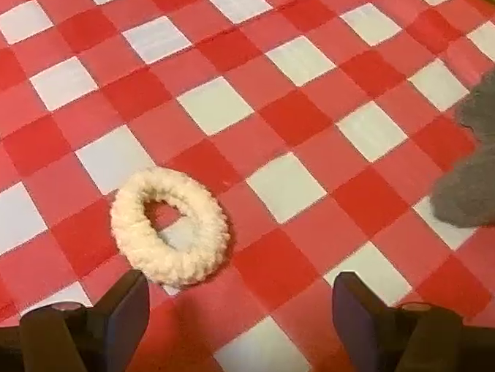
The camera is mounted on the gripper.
the cream scrunchie width, estimated: 1.9 inches
